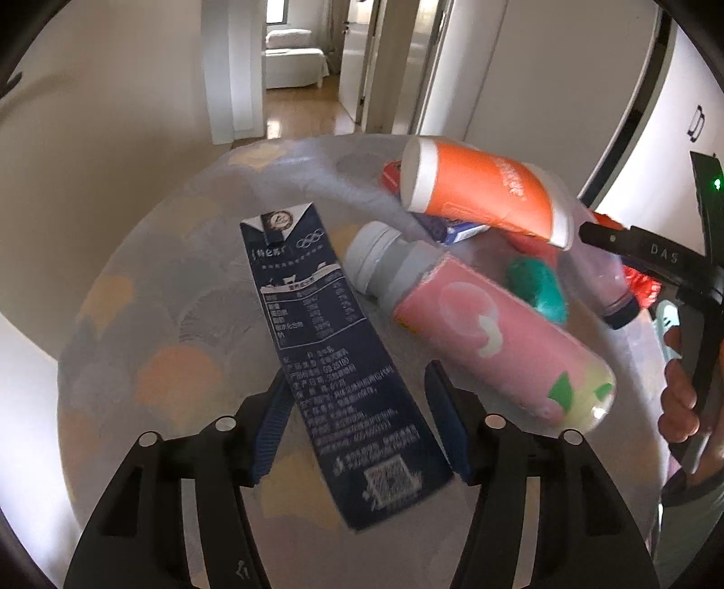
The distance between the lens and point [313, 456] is 12 cm.
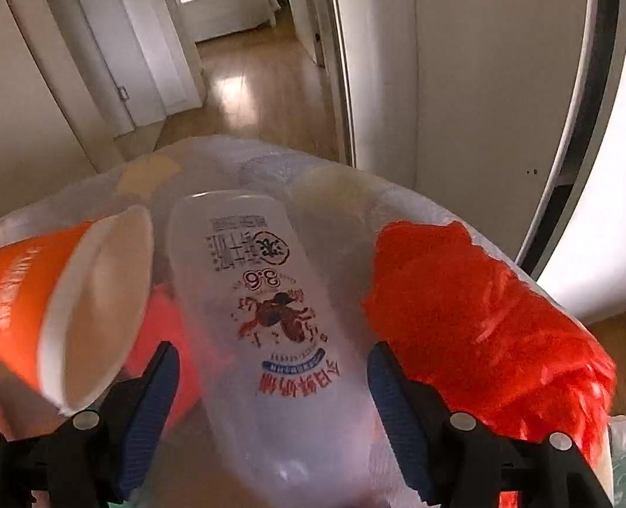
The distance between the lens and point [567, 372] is 8 cm.
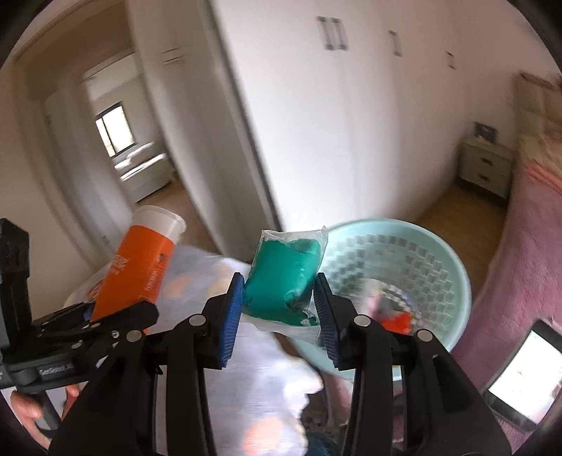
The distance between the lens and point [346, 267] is 39 cm.
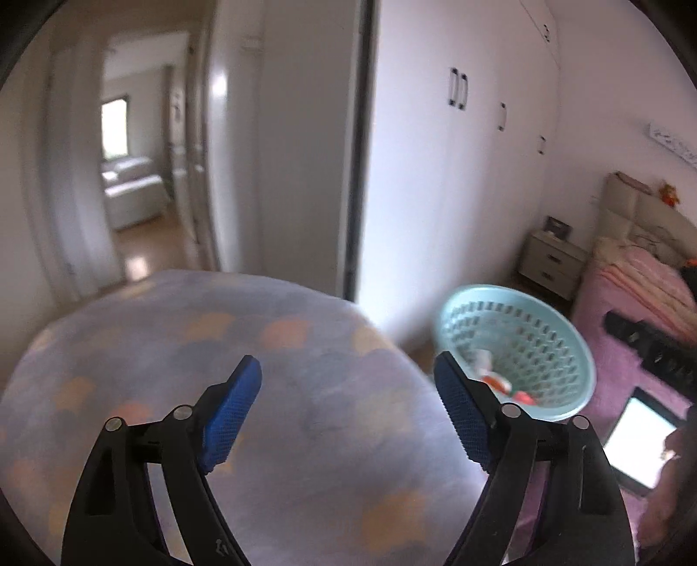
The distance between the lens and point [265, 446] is 17 cm.
